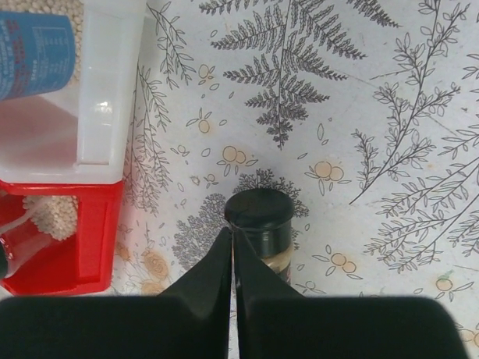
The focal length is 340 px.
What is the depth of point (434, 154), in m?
0.163
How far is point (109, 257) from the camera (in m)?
0.274
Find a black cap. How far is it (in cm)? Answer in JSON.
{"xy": [258, 212], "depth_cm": 18.3}
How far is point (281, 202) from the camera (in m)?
0.193
